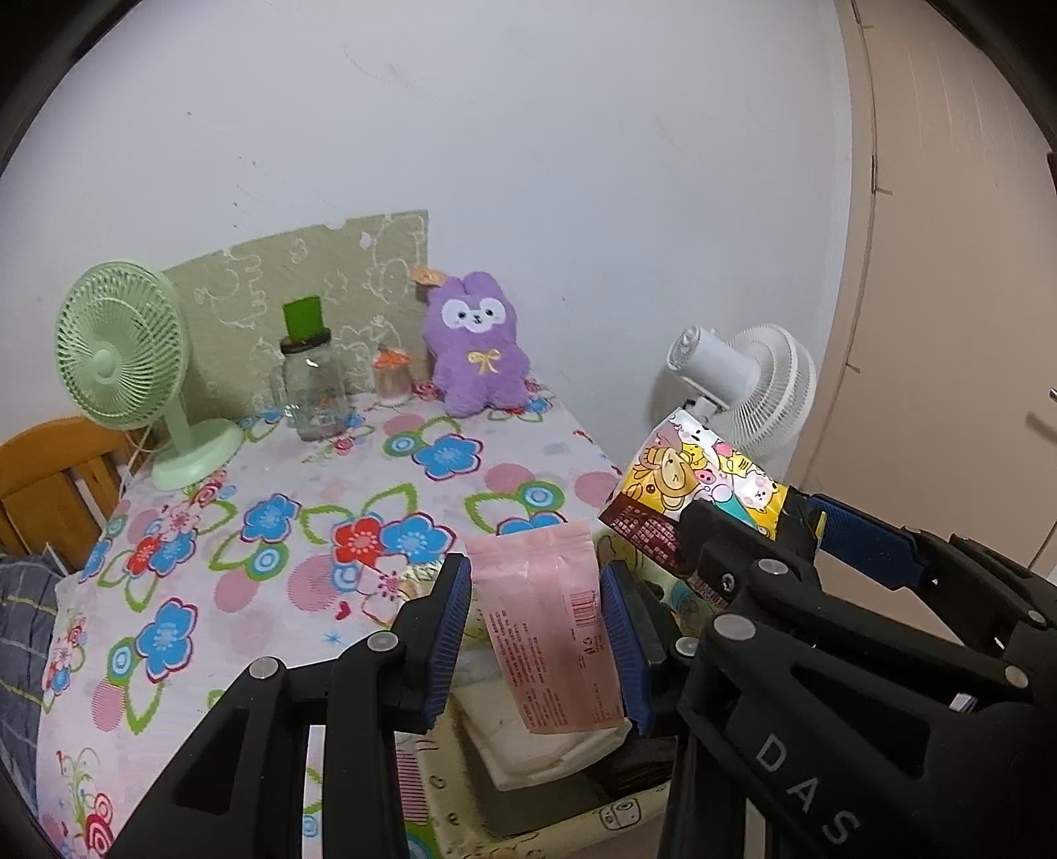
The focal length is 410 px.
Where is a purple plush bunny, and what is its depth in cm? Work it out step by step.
Position in the image: (478, 347)
Opposite edges: (429, 354), (517, 337)
Apparent size = √((517 − 429)² + (354 − 337)²) = 90 px
True size ≈ 12.7 cm
Depth = focal length × true size ÷ apparent size = 410 × 12.7 ÷ 90 = 57.9 cm
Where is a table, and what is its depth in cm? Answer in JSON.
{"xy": [218, 635], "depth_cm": 24.7}
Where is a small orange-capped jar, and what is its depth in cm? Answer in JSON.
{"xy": [391, 378], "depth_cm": 55.7}
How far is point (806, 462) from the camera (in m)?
1.069
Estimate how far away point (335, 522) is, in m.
0.373
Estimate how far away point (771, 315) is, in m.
0.834
